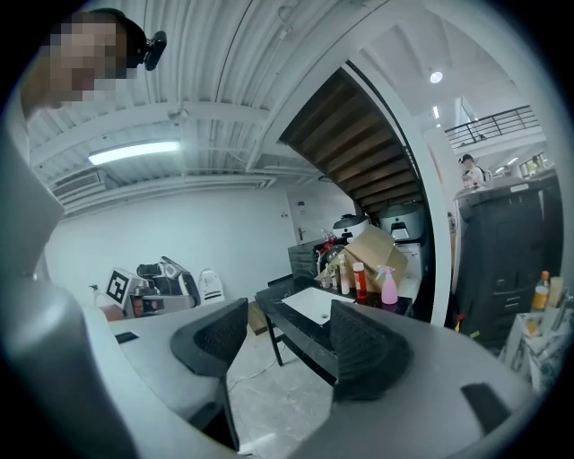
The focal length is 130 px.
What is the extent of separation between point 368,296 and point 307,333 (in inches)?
17.44

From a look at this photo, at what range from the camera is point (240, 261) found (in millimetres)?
2575

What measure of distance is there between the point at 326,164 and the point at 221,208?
2200mm

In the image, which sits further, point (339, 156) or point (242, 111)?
point (339, 156)

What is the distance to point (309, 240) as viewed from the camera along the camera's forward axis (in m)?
3.64

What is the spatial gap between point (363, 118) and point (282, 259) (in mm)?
2983

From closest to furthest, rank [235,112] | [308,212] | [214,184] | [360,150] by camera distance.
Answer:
[235,112] → [360,150] → [214,184] → [308,212]

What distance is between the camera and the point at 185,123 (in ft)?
3.84

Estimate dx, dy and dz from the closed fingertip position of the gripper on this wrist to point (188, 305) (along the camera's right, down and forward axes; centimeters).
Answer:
(-19.0, 9.5, 10.4)

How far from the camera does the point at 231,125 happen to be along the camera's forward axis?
1.52 m

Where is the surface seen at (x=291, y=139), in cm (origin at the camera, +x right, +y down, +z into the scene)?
(3.7, -139.4, 183.0)

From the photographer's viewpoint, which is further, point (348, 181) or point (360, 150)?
point (348, 181)

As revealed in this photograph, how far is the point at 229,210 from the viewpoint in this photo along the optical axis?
261.6cm

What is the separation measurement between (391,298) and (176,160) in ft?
9.98

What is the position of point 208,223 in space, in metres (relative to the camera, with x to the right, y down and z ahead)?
(-1.531, -0.134, 2.360)

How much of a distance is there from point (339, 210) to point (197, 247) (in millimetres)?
4241

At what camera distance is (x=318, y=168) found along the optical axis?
225.5cm

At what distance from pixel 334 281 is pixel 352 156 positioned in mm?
1879

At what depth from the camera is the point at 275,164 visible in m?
2.74

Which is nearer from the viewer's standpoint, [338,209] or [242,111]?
[242,111]

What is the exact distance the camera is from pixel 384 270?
0.59 m

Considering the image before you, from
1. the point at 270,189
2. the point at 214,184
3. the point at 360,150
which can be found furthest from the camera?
the point at 270,189

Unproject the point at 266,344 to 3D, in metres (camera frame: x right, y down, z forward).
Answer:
(-0.265, 1.389, 1.344)

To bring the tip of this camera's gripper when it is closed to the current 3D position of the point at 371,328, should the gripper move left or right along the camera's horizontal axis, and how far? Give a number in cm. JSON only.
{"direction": "right", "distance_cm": 4.9}

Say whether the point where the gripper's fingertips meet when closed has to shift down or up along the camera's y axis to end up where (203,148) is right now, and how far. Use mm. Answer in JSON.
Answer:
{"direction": "up", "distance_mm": 1262}

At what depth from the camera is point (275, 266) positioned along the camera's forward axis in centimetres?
297.2

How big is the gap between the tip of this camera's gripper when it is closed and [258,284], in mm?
2863
